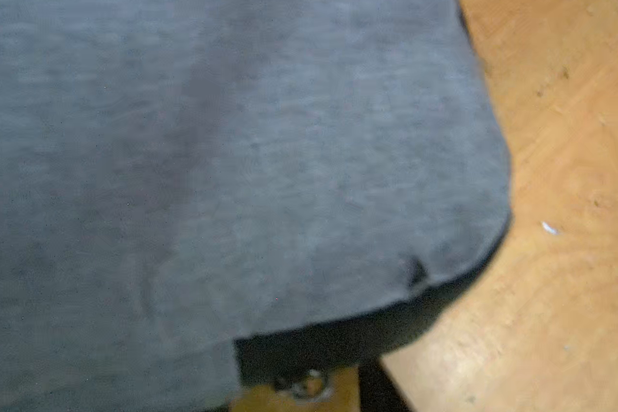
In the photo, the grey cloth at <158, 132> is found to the left of the gripper.
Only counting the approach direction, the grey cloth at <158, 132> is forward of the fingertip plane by 12 millimetres.
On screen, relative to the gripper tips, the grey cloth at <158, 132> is higher.
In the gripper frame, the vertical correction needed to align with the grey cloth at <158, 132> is 63 millimetres up.
